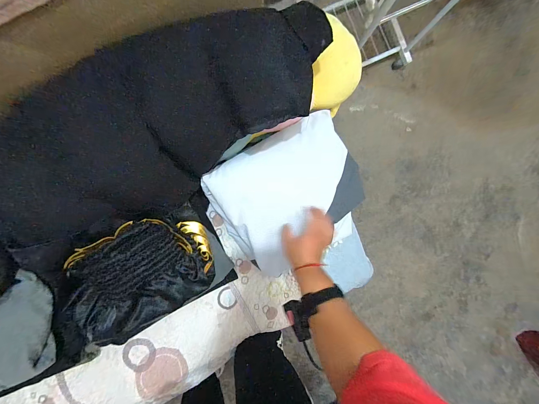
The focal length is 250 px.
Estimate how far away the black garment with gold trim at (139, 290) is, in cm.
52.4
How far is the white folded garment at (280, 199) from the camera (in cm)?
60.2
